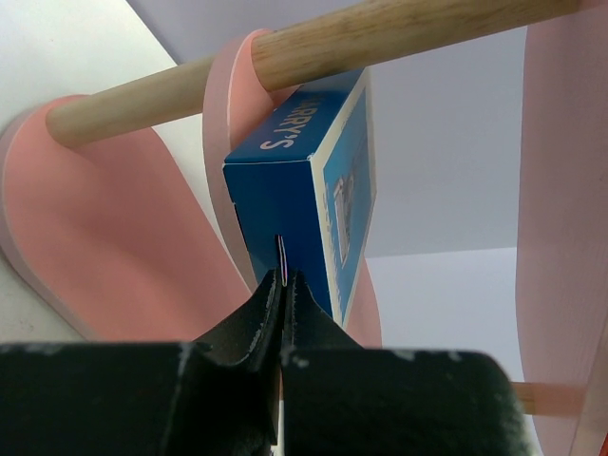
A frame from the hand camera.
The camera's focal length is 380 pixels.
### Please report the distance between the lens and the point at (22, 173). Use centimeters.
Roughly 24.3 centimeters.

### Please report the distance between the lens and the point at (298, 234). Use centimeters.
Roughly 14.7 centimeters.

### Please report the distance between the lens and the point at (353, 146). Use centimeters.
Roughly 20.0 centimeters.

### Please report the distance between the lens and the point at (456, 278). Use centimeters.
Roughly 82.7 centimeters.

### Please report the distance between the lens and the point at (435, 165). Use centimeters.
Roughly 59.6 centimeters.

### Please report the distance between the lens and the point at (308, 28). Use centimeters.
Roughly 18.9 centimeters.

